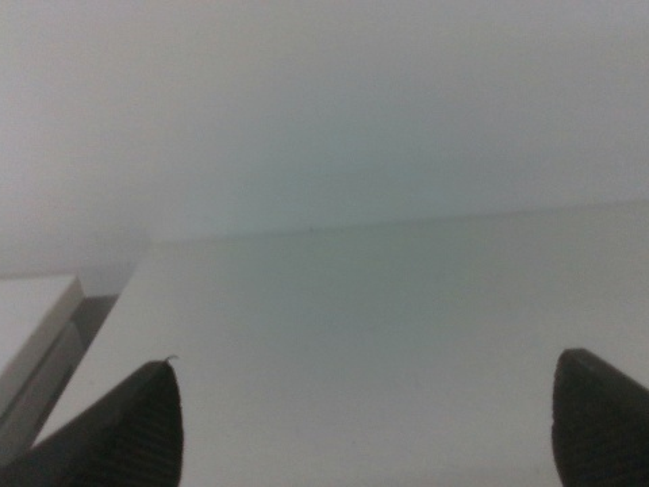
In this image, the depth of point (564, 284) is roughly 50.5 cm.
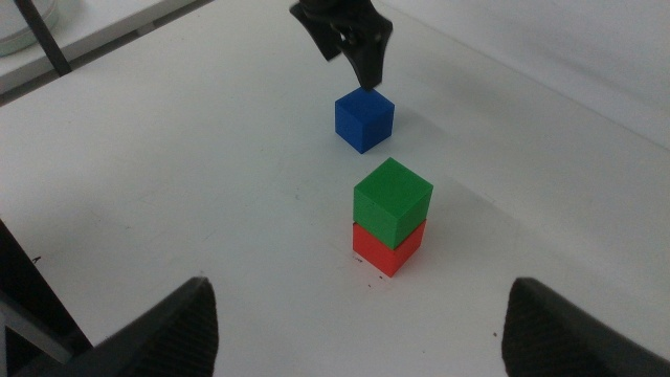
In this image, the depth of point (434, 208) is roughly 53.0 cm.
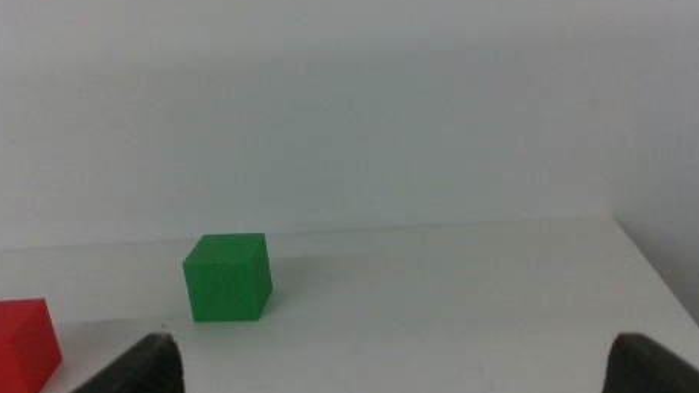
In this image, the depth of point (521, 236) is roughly 63.0 cm.
